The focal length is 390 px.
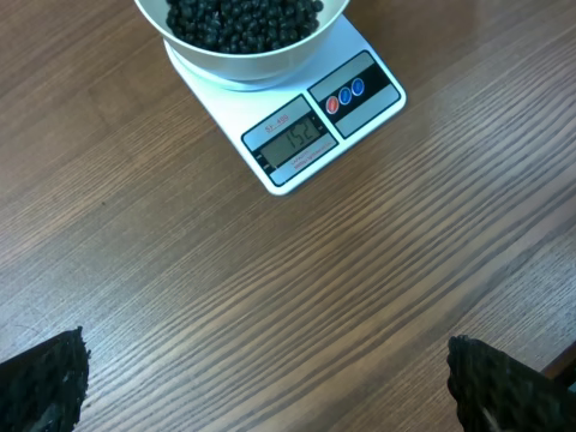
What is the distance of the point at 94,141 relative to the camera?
349 mm

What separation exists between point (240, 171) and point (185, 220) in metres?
0.07

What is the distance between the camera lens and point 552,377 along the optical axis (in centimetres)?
32.8

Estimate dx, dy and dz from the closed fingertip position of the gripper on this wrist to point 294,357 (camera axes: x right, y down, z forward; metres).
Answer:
(0.009, 0.083, 0.228)

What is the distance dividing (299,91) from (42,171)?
240mm

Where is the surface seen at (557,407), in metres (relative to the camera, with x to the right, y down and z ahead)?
(0.044, 0.032, 0.065)

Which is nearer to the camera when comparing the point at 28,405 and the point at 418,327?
the point at 28,405

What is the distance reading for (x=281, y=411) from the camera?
1.037ft

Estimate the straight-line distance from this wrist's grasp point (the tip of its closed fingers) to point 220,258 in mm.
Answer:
246

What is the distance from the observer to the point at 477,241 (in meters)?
0.34

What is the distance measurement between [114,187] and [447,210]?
0.971ft

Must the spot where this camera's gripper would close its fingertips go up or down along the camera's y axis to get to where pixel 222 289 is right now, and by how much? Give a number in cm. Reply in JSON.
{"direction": "down", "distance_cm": 2.9}

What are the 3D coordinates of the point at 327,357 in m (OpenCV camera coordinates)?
(0.032, 0.117, 0.324)

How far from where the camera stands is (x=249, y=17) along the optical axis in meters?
0.31

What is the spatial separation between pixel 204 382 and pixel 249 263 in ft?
0.34

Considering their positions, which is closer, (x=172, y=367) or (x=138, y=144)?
(x=172, y=367)

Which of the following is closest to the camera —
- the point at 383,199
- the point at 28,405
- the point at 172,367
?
the point at 28,405

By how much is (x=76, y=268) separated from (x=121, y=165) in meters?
0.10

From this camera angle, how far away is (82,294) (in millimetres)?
325

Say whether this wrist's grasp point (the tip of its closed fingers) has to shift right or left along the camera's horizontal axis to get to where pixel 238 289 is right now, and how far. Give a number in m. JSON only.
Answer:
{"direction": "left", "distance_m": 0.039}

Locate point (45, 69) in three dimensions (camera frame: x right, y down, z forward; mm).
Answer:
(-230, -139, 359)

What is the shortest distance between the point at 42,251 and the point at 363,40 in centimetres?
33.8

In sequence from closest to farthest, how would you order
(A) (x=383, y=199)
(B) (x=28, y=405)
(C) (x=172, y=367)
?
1. (B) (x=28, y=405)
2. (C) (x=172, y=367)
3. (A) (x=383, y=199)

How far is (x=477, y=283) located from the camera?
0.34 m

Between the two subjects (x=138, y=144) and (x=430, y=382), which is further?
(x=138, y=144)

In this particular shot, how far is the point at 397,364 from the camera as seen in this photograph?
0.33m

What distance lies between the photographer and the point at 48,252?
33.0cm
